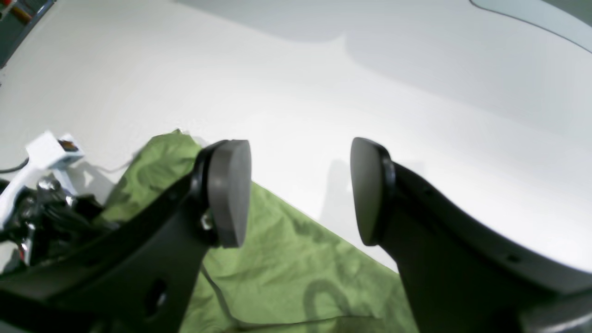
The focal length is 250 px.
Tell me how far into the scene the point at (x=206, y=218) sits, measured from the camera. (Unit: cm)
8.7 centimeters
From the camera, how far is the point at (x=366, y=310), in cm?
27.4 centimeters
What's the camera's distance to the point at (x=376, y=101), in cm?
35.8 centimeters
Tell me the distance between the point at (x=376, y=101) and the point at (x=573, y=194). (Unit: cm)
25.6 centimeters
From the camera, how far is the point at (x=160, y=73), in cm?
41.6 centimeters
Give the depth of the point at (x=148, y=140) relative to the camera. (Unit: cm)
38.0 centimeters
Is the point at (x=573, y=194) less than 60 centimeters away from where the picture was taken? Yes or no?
yes
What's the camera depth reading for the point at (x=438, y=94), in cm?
35.0 centimeters
